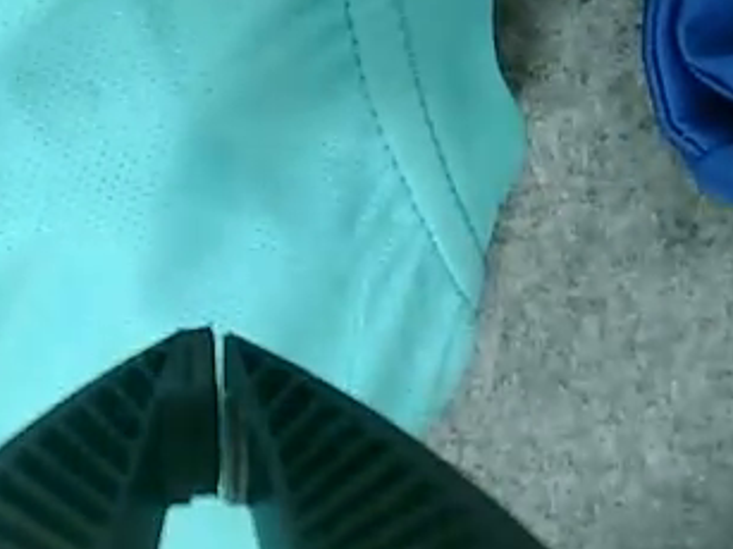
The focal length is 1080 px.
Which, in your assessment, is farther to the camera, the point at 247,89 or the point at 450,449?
the point at 450,449

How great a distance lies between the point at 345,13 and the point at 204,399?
0.206 feet

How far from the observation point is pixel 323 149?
16.1cm

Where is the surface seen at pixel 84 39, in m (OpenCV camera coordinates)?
(-0.038, -0.032, 0.142)

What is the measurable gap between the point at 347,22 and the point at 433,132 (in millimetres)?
24

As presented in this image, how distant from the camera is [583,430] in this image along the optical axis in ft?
0.79

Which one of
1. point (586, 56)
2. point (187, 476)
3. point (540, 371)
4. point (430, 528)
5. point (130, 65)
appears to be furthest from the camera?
point (540, 371)

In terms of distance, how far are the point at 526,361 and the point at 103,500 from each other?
146mm

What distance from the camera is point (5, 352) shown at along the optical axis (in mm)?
163

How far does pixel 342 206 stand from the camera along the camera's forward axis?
0.545 ft

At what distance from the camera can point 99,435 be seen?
0.11 m

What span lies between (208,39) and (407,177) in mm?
40

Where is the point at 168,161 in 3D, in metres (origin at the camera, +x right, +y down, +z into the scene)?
(-0.028, -0.016, 0.152)

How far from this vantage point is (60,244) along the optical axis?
15.5 cm

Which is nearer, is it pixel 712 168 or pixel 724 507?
pixel 712 168

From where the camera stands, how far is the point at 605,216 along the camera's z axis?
0.22 metres

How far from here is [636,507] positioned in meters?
0.25

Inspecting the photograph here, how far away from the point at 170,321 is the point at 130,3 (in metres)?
0.05

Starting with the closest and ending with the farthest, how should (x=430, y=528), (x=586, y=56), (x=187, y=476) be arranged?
1. (x=430, y=528)
2. (x=187, y=476)
3. (x=586, y=56)

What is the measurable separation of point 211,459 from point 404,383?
7.0 centimetres

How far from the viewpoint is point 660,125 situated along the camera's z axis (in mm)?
215

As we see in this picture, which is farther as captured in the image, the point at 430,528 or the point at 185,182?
the point at 185,182

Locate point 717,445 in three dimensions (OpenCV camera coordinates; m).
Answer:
(0.076, 0.036, 0.246)
